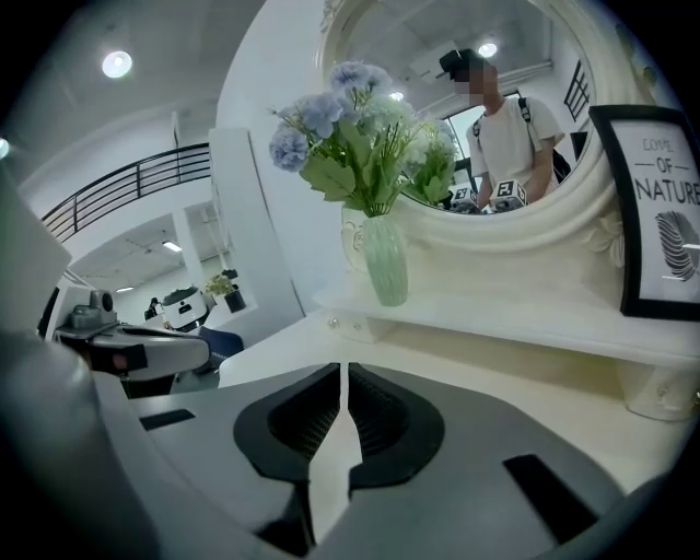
Prompt: From the camera, how far is pixel 389,193 in cm?
Response: The camera sees pixel 389,193 at a depth of 19.5 cm.

Prompt: Estimate how far from the lens pixel 211,206 is. (Unit: cm)
Response: The photo places pixel 211,206 at a depth of 235.7 cm.

Prompt: nearer the camera? pixel 377,163 or pixel 310,150
Response: Of pixel 310,150 and pixel 377,163, the one nearer the lens is pixel 310,150.

Prompt: Pixel 360,334 is how far from the camera in cm?
Response: From where the picture was taken, pixel 360,334 is about 31.0 cm away.

Prompt: need distance pixel 310,150 to pixel 211,206
(Unit: cm)
Response: Pixel 310,150 and pixel 211,206 sit about 353.4 cm from each other.

